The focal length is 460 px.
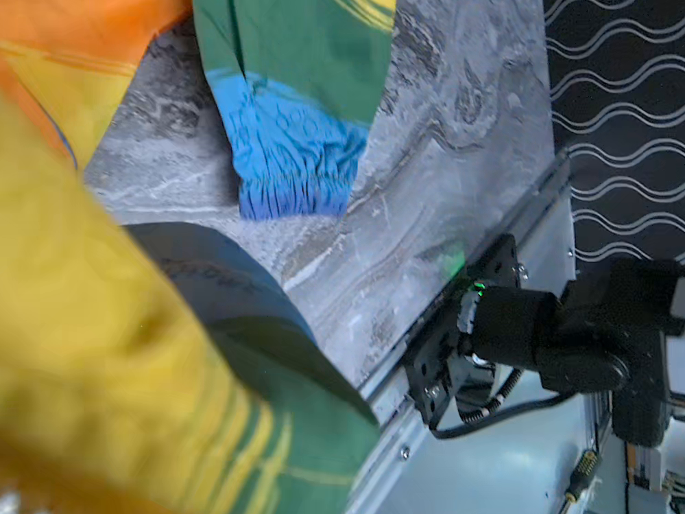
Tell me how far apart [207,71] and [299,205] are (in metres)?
0.08

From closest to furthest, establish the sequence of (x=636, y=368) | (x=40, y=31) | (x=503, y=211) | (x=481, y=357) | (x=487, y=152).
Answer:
(x=40, y=31) < (x=636, y=368) < (x=481, y=357) < (x=487, y=152) < (x=503, y=211)

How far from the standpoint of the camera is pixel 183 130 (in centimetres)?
20.5

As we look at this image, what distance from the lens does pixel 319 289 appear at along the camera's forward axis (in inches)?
11.15

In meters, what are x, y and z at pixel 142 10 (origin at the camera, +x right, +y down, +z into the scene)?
(-0.078, -0.090, 0.175)

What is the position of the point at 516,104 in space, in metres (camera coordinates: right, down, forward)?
(0.171, -0.142, 0.491)

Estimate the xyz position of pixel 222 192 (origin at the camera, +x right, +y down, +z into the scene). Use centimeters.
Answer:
(-6.0, -3.0, 22.4)

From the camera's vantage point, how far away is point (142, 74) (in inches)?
7.43

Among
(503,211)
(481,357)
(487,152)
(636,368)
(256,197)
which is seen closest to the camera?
(256,197)

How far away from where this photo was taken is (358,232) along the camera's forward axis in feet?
1.01

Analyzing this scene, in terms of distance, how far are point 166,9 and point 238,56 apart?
0.114ft

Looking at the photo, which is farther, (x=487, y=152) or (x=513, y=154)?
(x=513, y=154)

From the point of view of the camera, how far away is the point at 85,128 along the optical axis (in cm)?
16.1

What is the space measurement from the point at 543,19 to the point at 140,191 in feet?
1.64

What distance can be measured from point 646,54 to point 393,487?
49.1 centimetres

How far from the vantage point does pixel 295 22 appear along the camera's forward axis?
0.23 m

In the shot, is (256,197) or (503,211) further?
(503,211)

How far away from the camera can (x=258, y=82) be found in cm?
21.7

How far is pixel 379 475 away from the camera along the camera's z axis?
340 millimetres

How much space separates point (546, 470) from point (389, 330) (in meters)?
0.45

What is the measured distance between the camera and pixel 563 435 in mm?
703

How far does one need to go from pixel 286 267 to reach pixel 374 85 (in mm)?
112

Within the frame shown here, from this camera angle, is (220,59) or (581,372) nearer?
(220,59)
